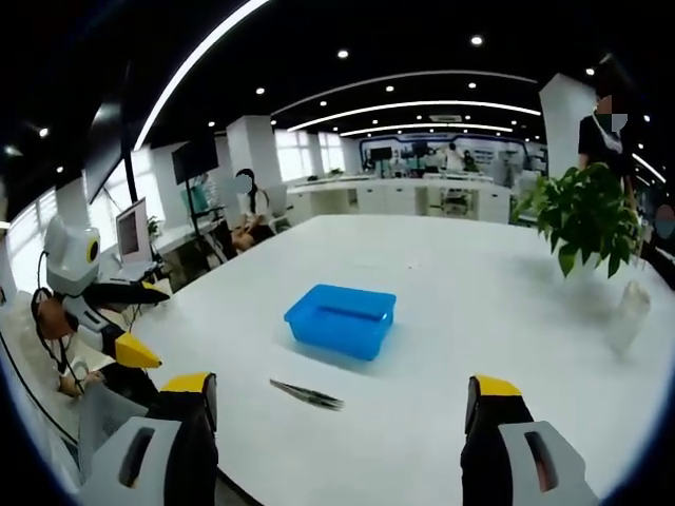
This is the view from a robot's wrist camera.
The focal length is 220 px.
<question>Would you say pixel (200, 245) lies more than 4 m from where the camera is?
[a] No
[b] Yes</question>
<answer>a</answer>
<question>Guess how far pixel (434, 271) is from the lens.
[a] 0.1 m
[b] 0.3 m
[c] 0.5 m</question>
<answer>c</answer>
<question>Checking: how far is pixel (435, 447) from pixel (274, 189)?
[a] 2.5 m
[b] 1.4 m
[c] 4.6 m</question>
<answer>a</answer>
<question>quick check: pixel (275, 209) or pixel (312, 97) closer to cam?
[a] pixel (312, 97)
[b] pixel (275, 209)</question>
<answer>b</answer>
